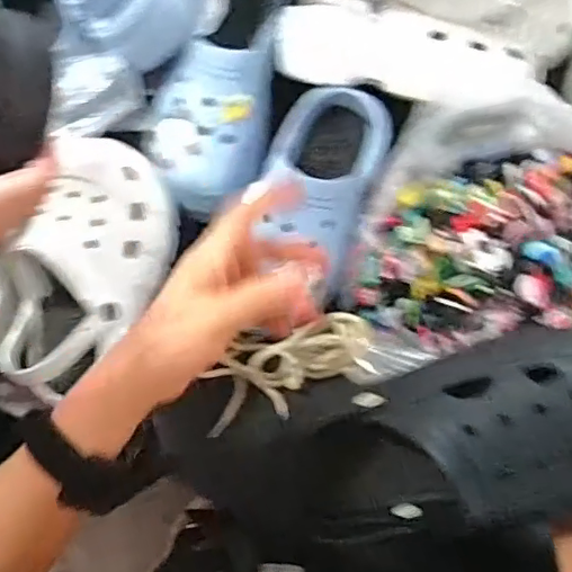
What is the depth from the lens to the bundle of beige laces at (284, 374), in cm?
59.8
